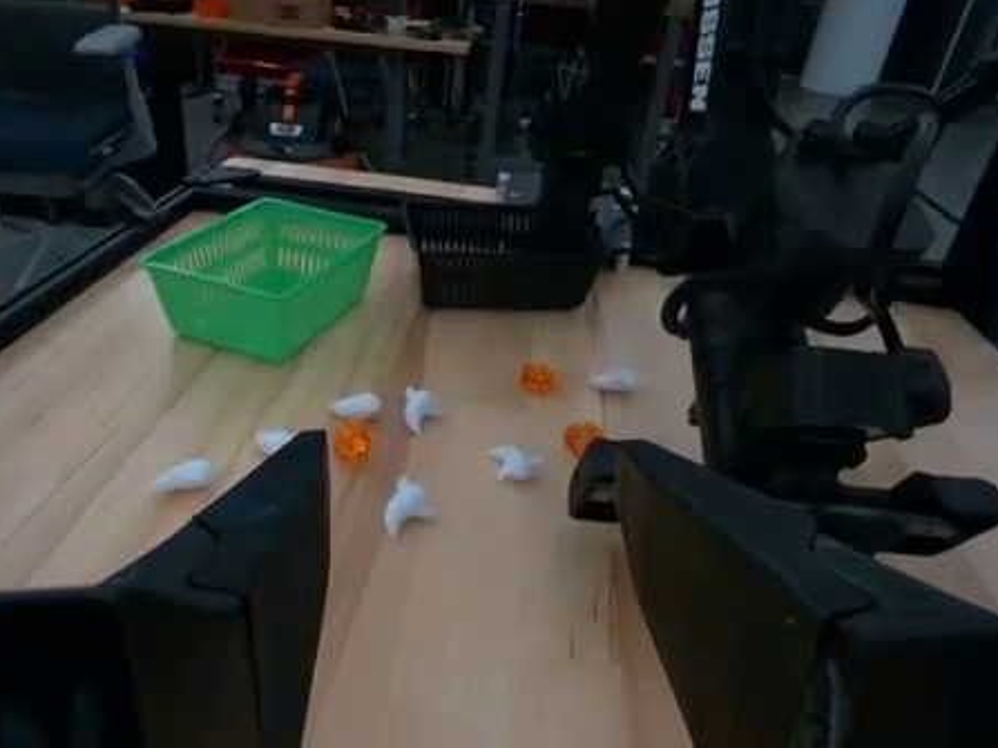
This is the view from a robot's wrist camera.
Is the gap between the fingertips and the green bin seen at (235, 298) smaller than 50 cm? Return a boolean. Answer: true
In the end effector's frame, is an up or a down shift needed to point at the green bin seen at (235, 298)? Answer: down
